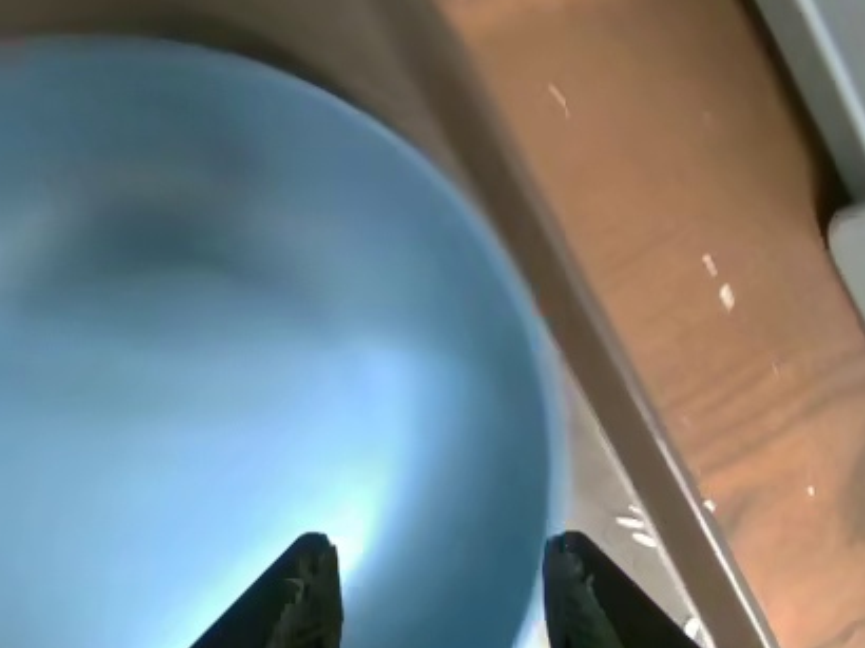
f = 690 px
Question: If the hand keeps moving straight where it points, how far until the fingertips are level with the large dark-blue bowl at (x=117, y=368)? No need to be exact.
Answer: about 0.10 m

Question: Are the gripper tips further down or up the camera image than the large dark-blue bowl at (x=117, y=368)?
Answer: down

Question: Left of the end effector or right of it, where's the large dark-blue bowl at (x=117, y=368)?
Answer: left

